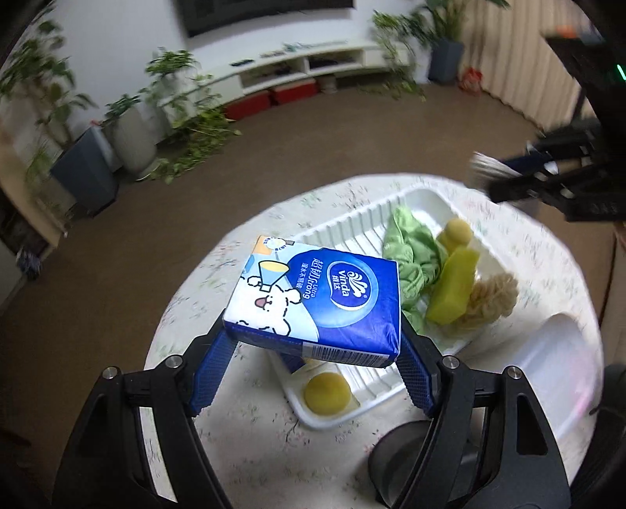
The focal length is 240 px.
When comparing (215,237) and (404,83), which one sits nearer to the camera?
(215,237)

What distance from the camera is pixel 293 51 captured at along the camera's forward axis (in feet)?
4.197

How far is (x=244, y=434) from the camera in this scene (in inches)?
7.19

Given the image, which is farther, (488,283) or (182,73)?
(182,73)

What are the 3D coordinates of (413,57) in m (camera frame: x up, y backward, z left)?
(1.715, -1.491, -0.910)

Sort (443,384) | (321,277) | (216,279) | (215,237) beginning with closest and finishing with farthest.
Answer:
(443,384)
(321,277)
(216,279)
(215,237)

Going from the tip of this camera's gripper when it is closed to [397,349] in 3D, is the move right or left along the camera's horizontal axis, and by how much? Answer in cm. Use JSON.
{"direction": "right", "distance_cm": 3.5}

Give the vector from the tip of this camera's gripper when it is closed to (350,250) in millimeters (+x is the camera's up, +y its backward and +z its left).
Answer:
(34, -160, -48)

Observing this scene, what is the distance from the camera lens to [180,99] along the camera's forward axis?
3.481ft

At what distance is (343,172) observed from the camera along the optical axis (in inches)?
42.36

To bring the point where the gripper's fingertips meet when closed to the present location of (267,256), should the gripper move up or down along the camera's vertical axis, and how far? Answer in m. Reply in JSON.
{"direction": "up", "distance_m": 0.032}

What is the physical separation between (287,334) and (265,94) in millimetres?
1824

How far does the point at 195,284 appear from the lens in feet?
0.934

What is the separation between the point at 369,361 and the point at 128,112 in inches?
63.76

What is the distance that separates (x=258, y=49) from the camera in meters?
1.292

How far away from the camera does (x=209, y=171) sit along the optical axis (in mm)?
1213

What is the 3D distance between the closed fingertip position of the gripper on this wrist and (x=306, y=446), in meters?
0.158

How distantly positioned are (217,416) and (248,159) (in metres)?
1.242

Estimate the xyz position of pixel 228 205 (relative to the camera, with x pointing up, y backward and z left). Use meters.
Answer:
(0.201, -1.041, 0.374)

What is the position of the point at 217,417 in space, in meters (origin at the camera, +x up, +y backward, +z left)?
(-0.174, -0.193, 0.098)

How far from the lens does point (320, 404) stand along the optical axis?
0.541 feet

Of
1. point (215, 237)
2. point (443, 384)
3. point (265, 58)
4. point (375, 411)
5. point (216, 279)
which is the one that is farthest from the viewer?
point (265, 58)

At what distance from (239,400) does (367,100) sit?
6.231 feet

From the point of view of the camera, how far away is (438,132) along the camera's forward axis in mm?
1235

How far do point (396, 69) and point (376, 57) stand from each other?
0.303 metres

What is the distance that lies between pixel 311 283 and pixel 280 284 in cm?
1.3

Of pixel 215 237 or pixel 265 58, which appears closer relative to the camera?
pixel 215 237
